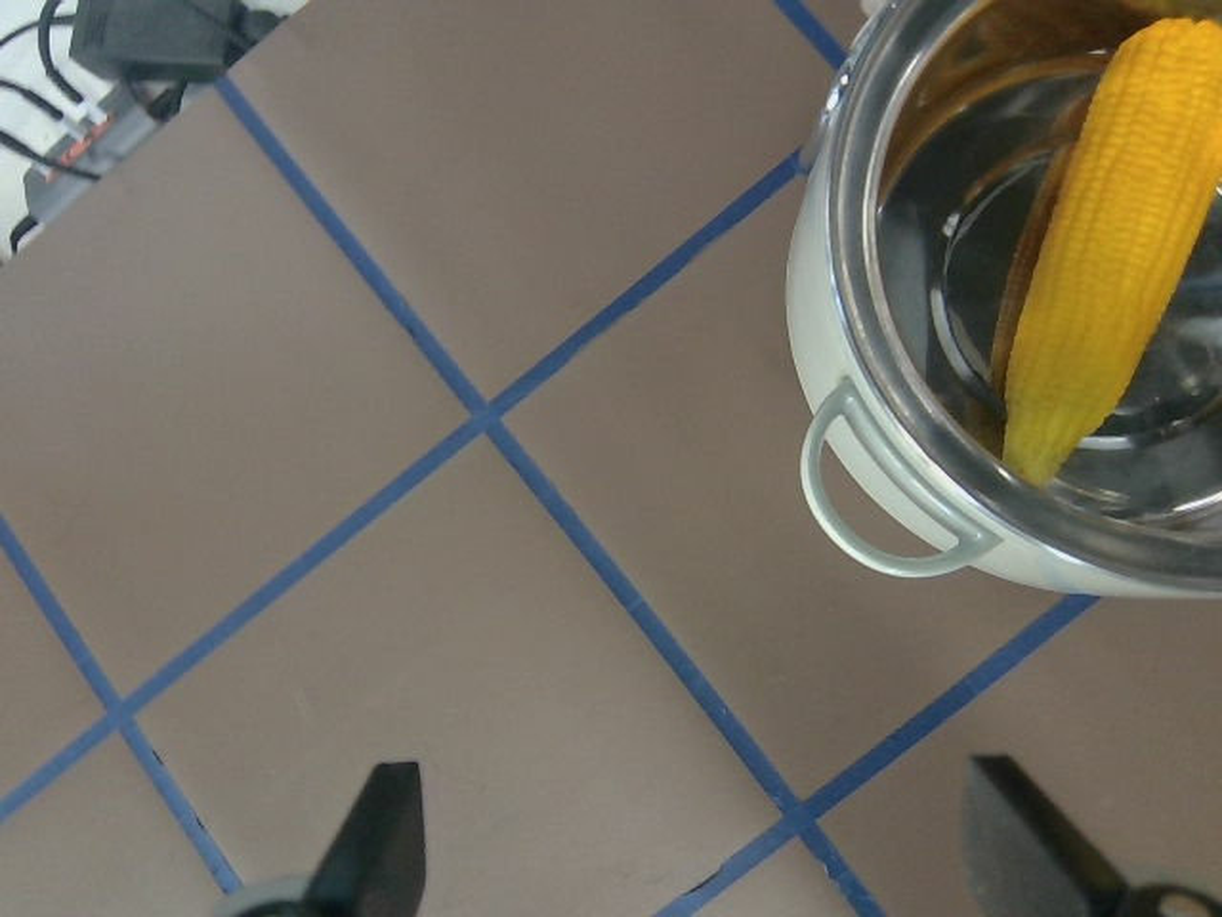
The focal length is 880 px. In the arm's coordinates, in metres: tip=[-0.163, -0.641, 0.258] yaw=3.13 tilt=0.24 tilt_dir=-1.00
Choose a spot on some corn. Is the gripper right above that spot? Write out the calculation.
Corn: pixel (1142, 170)
Where the gripper would land: (718, 636)
Gap right in the picture ~ 0.159 m
Gap up in the picture ~ 0.176 m
Picture right, in the arm's axes = (cos(yaw), sin(yaw)) = (cos(3.13), sin(3.13)) = (-1.000, 0.012)
Picture up, in the arm's axes = (-sin(yaw), cos(yaw)) = (-0.012, -1.000)
Move = gap right * picture right + gap up * picture up = 0.159 * (-1.000, 0.012) + 0.176 * (-0.012, -1.000) = (-0.161, -0.174) m
Target = tip + move = (-0.163, -0.641) + (-0.161, -0.174) = (-0.324, -0.815) m
Distance to move = sqrt((-0.161)**2 + (-0.174)**2) = 0.237 m
Lined up (within 0.02 m)? 0.237 >= 0.02, so no
